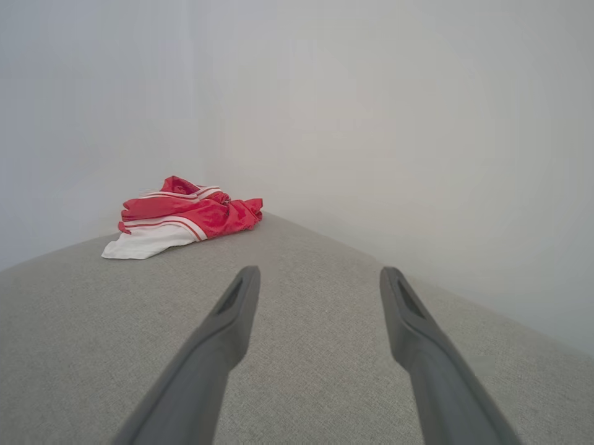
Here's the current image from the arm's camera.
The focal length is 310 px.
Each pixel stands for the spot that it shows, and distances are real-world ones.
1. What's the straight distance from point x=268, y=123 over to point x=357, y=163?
283 mm
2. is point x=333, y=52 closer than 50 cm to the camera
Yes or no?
No
